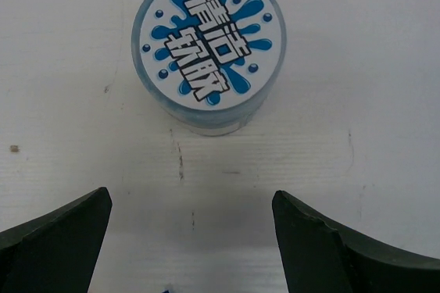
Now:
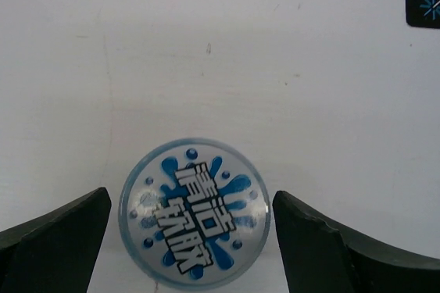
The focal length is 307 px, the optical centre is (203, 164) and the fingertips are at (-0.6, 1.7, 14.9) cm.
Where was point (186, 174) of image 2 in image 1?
[196, 3]
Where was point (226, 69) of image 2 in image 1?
out of view
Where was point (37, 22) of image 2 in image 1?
out of view
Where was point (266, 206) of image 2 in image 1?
[280, 28]
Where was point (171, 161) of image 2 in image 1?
out of view
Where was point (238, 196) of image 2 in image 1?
[251, 20]
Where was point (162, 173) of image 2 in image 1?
[172, 4]
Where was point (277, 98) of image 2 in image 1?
out of view
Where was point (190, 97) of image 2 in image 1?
out of view
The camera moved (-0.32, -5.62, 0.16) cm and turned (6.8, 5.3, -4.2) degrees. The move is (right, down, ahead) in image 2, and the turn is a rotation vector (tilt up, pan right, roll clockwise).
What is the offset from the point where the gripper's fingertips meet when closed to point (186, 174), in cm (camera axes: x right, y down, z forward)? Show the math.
Match in image 1: (196, 3)
Lens distortion: small
Corrected for the turn = (196, 3) rotated by (-6.8, -5.3, 4.2) degrees = (179, 45)
Parallax in y = 45 - 174 = -129 px
Pixels from centre = 45 - 164 = -119 px
Depth = (focal length * move down - pixels from centre * move ahead) / parallax = (307 * (-5.62) - (-119) * 0.16) / (-129) = (-1725.34 - (-19.04)) / (-129) = -1706.3 / (-129) = 13.2 cm
Right of the camera = (x - centre x) * depth / focal length = (186 - 203) * 13.2 / 307 = -0.7 cm
Down from the camera = (y - centre y) * depth / focal length = (174 - 164) * 13.2 / 307 = 0.4 cm
Offset = (right, down, depth) - fingertips = (-0.7, 0.4, 13.2) - (-0.6, 1.7, 14.9) = (-0.1, -1.3, -1.7) cm
Between the fingers? no
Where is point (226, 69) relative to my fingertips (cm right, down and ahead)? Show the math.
Match in image 1: out of view, so can't triangulate
Depth by eye ~ 21.1 cm
Right of the camera = (x - centre x) * depth / focal length = (226 - 203) * 21.1 / 307 = 1.6 cm
Down from the camera = (y - centre y) * depth / focal length = (69 - 164) * 21.1 / 307 = -6.5 cm
Offset = (right, down, depth) - fingertips = (1.6, -6.5, 21.1) - (-0.6, 1.7, 14.9) = (2.2, -8.2, 6.2) cm
Between the fingers? no
